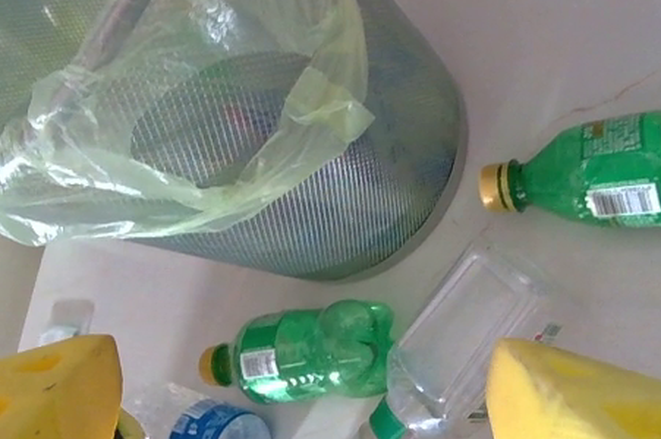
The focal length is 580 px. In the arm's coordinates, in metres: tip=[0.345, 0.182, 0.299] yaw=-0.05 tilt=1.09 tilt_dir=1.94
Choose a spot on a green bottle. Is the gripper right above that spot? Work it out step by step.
Green bottle: at (658, 167)
Going straight down, the gripper lands at: (642, 428)
Gap right in the image ≈ 0.044 m
Gap up in the image ≈ 0.112 m
Image right, in the arm's axes = (cos(yaw), sin(yaw)) = (cos(-0.05), sin(-0.05)) = (0.999, -0.050)
Image up, in the arm's axes = (-sin(yaw), cos(yaw)) = (0.050, 0.999)
Move = gap right · image right + gap up · image up = 0.044 · (0.999, -0.050) + 0.112 · (0.050, 0.999) = (0.050, 0.110) m
Goal = tip + move = (0.345, 0.182) + (0.050, 0.110) = (0.395, 0.292) m
Length of the move = √(0.050² + 0.110²) = 0.121 m
Lined up (within 0.02 m)? 0.121 ≥ 0.02, so no
